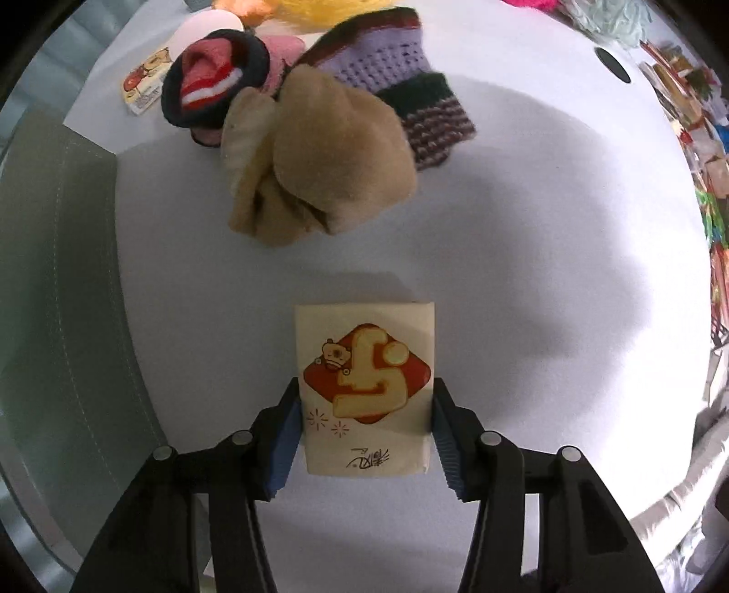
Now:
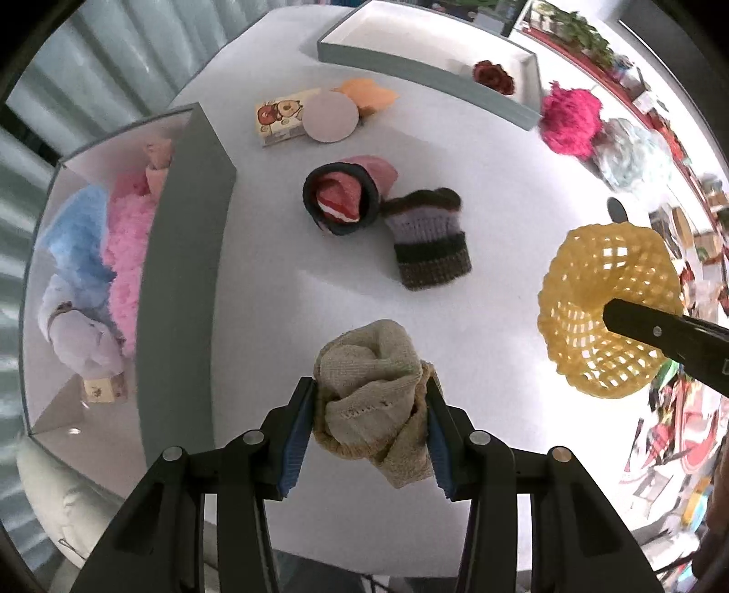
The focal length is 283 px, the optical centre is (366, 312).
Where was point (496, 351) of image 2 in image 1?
[554, 257]
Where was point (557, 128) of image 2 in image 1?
out of view
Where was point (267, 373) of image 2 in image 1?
[223, 403]
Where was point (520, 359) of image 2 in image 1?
[586, 261]
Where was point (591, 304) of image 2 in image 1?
moved
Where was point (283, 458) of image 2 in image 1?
on the gripper
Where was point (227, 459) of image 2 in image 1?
on the gripper
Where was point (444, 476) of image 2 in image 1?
on the gripper
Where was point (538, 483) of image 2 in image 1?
on the gripper
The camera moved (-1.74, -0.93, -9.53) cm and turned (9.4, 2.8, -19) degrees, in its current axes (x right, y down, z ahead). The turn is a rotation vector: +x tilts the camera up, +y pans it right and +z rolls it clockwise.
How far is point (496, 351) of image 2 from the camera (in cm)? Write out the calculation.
In image 1: (554, 257)
Lens distortion: too large to triangulate
Estimated depth ~ 22.9 cm
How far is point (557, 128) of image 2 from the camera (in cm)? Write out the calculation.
In image 1: out of view, so can't triangulate
Estimated depth ~ 23.7 cm
